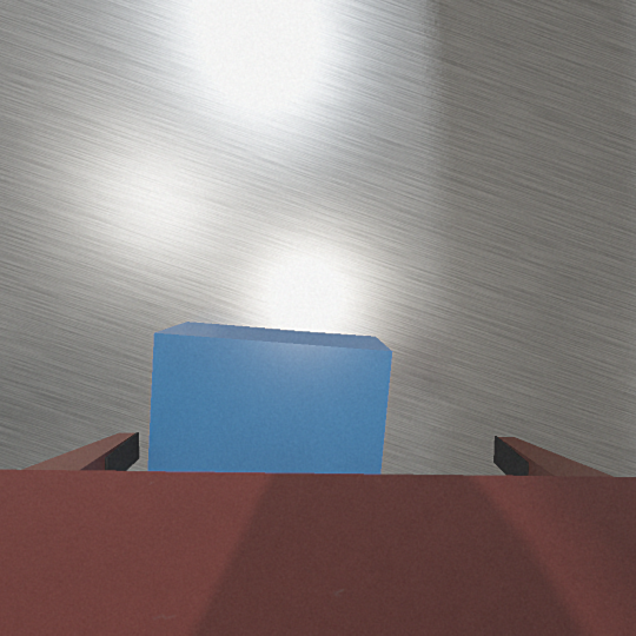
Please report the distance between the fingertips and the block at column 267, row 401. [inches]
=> About 0.8in
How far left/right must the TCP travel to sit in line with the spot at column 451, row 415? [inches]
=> 2.0in right
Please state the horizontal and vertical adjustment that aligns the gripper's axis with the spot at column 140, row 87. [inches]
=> 2.5in left, 4.7in up
